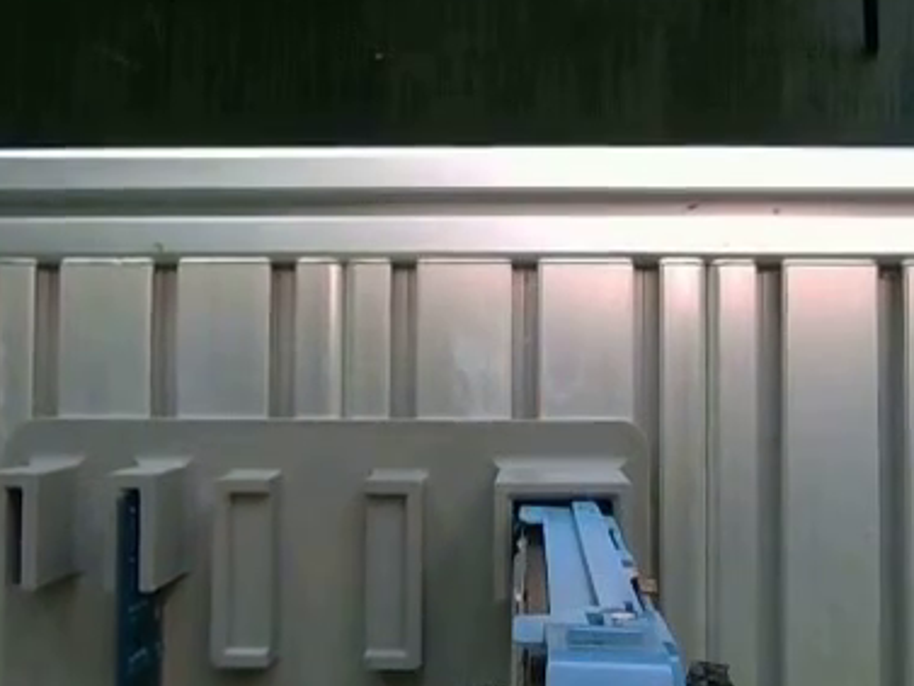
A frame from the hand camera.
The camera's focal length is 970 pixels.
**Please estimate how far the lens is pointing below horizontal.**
85°

